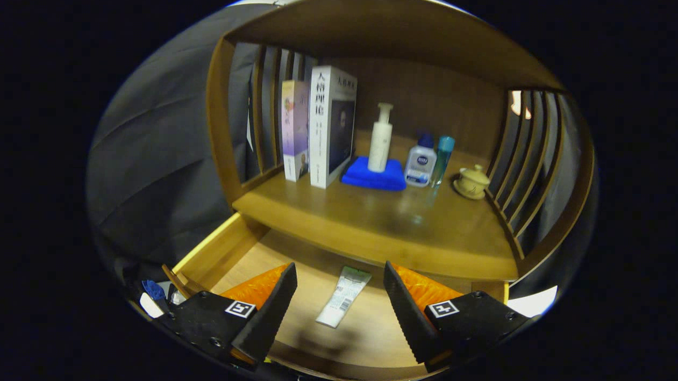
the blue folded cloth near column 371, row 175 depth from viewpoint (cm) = 35.3
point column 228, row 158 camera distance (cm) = 25.9
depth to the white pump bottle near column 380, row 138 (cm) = 35.9
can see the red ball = No.
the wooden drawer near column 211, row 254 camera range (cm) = 22.8
